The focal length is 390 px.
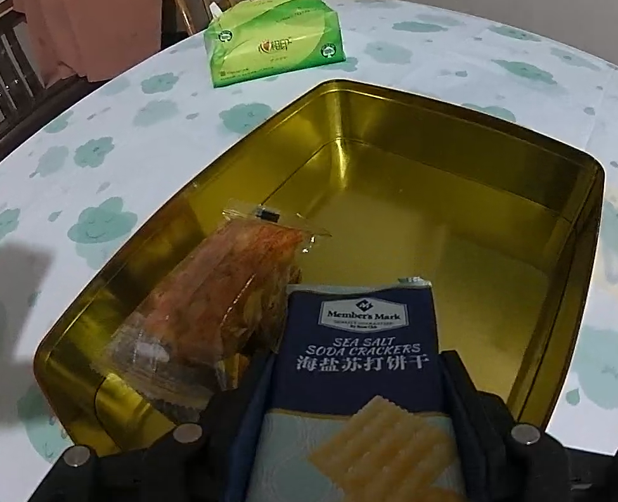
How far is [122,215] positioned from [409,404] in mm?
239

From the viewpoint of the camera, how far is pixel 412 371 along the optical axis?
10.2 centimetres

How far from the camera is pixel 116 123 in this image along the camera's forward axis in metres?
0.359

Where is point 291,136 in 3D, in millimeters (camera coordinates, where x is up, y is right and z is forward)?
(68, -11, 224)

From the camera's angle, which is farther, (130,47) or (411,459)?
(130,47)

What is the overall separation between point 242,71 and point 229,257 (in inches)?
10.42

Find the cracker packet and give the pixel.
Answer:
(361, 426)

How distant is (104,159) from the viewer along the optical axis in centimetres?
31.4

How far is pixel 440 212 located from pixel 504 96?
0.165 m

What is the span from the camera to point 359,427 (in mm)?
90

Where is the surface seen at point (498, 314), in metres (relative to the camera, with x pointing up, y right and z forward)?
(-0.030, 0.089, 0.167)

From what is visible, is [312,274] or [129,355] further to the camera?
[312,274]

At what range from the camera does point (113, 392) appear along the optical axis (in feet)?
0.556

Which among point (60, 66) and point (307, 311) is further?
point (60, 66)

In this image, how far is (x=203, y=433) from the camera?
7.4 centimetres

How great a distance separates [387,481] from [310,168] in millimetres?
201

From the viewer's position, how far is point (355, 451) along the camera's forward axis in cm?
8.4

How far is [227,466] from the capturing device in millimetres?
68
